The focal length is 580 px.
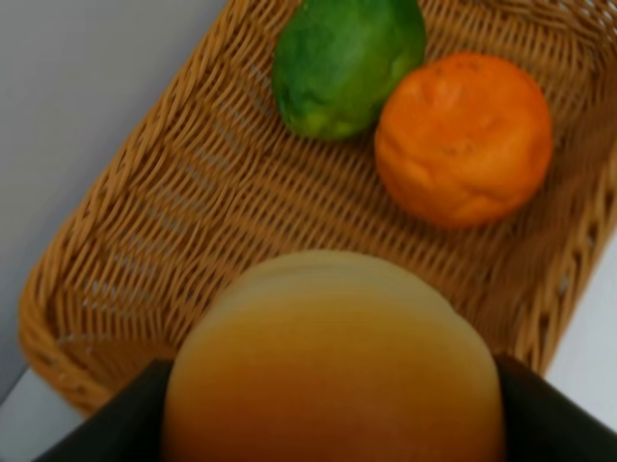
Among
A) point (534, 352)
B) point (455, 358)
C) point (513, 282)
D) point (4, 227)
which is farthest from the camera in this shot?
point (4, 227)

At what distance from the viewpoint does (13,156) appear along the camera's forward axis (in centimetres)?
25.4

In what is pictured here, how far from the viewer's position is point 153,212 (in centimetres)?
27.6

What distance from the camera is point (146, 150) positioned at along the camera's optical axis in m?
0.261

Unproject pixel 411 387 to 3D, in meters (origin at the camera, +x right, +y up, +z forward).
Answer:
(0.015, -0.023, 0.088)

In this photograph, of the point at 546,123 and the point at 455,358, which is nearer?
the point at 455,358

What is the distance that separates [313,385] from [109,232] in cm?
20.0

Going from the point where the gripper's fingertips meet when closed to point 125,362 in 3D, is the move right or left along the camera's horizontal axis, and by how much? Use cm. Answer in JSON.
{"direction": "left", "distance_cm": 8.4}

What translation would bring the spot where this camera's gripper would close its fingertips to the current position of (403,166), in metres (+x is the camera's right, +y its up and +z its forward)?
(0.033, 0.058, 0.113)

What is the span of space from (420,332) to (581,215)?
14.4 centimetres

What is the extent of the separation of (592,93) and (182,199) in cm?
20.0

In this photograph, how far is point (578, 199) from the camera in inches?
8.79

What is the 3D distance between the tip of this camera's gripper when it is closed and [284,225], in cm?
17.2

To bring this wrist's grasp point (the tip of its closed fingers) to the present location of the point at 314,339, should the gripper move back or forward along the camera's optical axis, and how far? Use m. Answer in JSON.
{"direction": "back", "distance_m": 0.032}

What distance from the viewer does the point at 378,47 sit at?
0.809 ft

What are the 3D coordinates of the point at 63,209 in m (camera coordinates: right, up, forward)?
(-0.121, 0.012, 0.285)

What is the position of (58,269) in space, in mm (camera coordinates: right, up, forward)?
(-108, -14, 249)

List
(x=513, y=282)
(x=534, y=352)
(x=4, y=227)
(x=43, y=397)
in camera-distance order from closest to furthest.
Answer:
(x=534, y=352), (x=513, y=282), (x=4, y=227), (x=43, y=397)

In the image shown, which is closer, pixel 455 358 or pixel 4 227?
pixel 455 358

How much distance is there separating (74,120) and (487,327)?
7.93 inches

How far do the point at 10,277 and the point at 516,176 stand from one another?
0.754ft

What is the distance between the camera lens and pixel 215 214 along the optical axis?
298 mm

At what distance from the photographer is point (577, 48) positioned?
28.7 cm

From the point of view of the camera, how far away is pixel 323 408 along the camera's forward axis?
0.282 feet

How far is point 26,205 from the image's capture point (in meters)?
0.269

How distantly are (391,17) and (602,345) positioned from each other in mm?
165

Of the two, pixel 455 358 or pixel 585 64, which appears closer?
pixel 455 358
